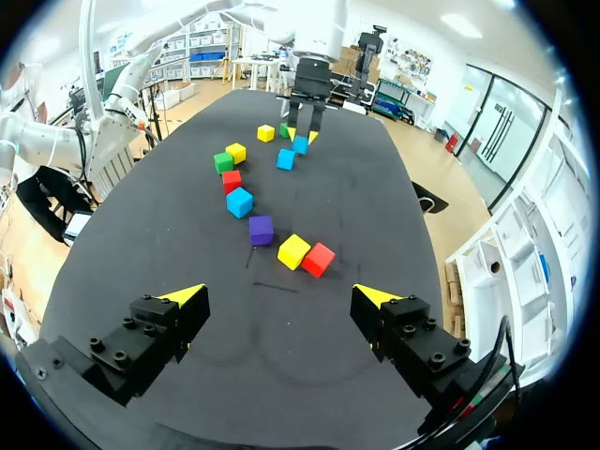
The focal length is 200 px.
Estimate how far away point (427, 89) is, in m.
2.814
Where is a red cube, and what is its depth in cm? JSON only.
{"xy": [315, 262], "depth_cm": 24.2}
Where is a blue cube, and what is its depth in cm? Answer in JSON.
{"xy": [238, 199], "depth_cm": 29.1}
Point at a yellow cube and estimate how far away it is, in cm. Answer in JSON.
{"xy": [292, 250], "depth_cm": 24.9}
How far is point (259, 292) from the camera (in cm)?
23.8
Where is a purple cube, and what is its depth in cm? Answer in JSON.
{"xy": [261, 224], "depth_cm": 26.7}
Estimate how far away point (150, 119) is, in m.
1.200
